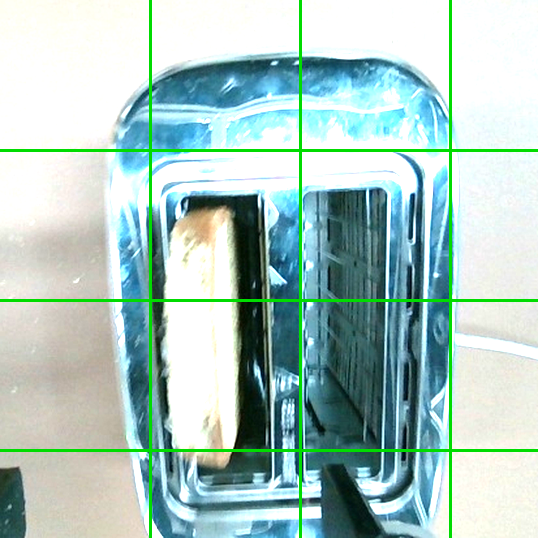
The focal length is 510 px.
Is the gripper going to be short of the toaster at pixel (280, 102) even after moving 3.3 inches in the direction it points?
no
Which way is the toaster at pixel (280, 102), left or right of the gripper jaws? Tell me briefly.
Hmm, right.
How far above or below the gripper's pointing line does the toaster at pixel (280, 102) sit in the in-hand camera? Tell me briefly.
It's 5.1 inches up.
